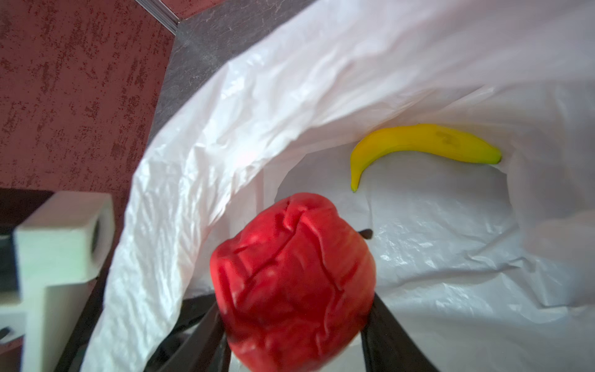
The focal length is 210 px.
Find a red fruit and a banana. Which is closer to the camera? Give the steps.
Red fruit: pixel (293, 273), depth ≈ 7.1 cm
Banana: pixel (425, 141), depth ≈ 23.8 cm
Comparison: 7.1 < 23.8
Answer: red fruit
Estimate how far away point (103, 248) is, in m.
0.096
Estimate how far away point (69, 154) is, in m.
0.499
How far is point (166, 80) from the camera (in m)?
0.608
